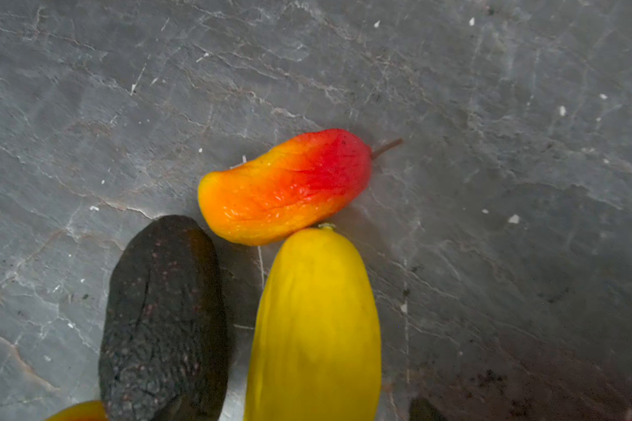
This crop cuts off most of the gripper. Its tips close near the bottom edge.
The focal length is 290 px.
**To aim straight at the orange-red fruit at pixel <282, 192>, how far up or down in the end effector's frame should the gripper travel? Give it in cm. Reply in plain English.**
The orange-red fruit at pixel <282, 192> is 5.1 cm up.

**How far sideways must you move the gripper to be aligned with the long yellow fruit at pixel <313, 381>? Give it in cm. Reply in plain English.**
0.4 cm to the right to line up with the long yellow fruit at pixel <313, 381>.

**Along the direction of approach, how far does the orange-red fruit at pixel <282, 192> lie ahead of the tips? Give it in cm. Reply in plain English.**
5.7 cm ahead.

**Relative to my fingertips, how far to the side is the orange-red fruit at pixel <282, 192>? Give it in cm. Reply in plain English.**
About 0.9 cm to the left, I think.

